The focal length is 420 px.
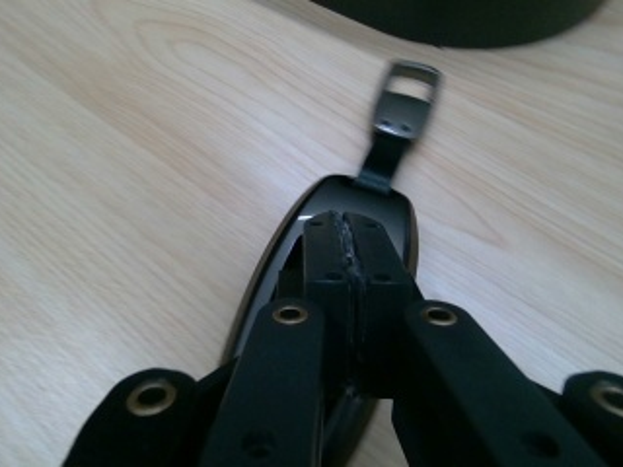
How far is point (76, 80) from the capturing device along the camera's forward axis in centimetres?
16.6

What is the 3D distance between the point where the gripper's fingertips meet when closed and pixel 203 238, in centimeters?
4.6

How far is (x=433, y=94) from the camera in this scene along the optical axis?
161 mm

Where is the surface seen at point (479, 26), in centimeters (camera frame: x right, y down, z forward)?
(6.5, -8.0, 16.3)

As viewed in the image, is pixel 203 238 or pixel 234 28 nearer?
pixel 203 238

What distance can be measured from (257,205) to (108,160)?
5.7 centimetres

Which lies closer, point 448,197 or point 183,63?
point 448,197

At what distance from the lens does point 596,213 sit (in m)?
0.14

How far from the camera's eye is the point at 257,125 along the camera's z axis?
0.15 metres

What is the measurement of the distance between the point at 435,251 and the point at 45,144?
0.462ft

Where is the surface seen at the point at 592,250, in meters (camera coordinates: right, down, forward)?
(0.086, 0.005, 0.130)

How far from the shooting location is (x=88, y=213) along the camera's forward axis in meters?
0.14

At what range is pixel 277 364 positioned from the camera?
60 mm

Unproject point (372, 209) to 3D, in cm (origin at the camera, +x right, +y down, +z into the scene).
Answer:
(1.6, -0.6, 11.3)

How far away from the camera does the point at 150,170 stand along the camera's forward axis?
0.476 ft

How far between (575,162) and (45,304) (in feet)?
0.58

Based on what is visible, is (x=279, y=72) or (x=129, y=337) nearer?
(x=129, y=337)

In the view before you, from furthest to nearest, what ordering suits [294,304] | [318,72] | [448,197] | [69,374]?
[318,72] → [448,197] → [69,374] → [294,304]

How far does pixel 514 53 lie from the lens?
0.17 meters

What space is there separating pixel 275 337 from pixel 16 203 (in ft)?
0.40

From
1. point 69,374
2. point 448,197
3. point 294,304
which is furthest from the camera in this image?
point 448,197

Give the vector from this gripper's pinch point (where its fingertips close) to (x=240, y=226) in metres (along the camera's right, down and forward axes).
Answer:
(-0.030, -0.009, 0.022)

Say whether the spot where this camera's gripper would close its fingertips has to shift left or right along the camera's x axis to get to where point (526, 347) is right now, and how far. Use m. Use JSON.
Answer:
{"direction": "right", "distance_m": 0.052}

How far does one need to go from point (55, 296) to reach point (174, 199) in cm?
4.5

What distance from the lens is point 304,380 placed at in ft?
0.19

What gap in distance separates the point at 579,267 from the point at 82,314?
0.482 ft

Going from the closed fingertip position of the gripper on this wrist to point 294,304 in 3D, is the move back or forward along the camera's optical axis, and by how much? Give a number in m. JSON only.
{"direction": "back", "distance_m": 0.038}
